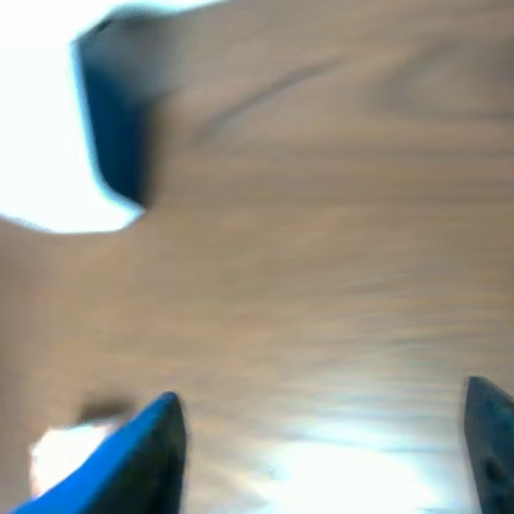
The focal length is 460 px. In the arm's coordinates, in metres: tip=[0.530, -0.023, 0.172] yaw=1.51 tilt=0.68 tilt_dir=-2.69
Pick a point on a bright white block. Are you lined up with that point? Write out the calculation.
Bright white block: at (37, 149)
Spot straight below the gripper: (431, 364)
Error right in the picture ≈ -0.229 m
Error up in the picture ≈ 0.131 m
Picture right, in the arm's axes = (cos(yaw), sin(yaw)) = (cos(1.51), sin(1.51)) = (0.061, 0.998)
Picture up, in the arm's axes = (-sin(yaw), cos(yaw)) = (-0.998, 0.061)
Move = error right × picture right + error up × picture up = -0.229 × (0.061, 0.998) + 0.131 × (-0.998, 0.061) = (-0.145, -0.221) m
New position = tip + move = (0.530, -0.023) + (-0.145, -0.221) = (0.385, -0.244) m
Distance to move = √((-0.145)² + (-0.221)²) = 0.264 m
Lined up (within 0.02 m)? 0.264 ≥ 0.02, so no
